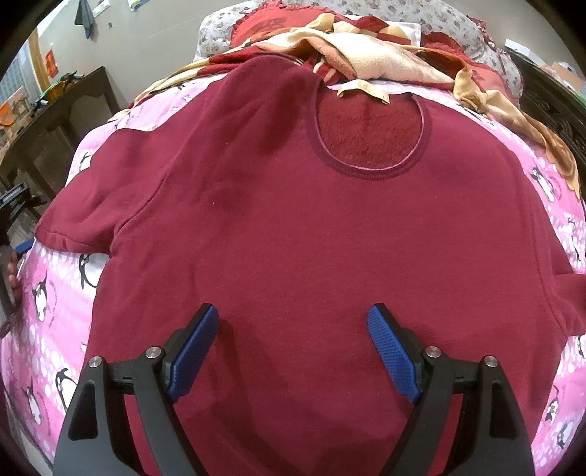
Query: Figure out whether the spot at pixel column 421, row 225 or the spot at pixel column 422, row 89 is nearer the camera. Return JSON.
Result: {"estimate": "spot at pixel column 421, row 225"}
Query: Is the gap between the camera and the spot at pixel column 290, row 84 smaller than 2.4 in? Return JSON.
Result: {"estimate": false}
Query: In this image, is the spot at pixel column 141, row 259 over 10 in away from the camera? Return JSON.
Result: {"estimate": false}
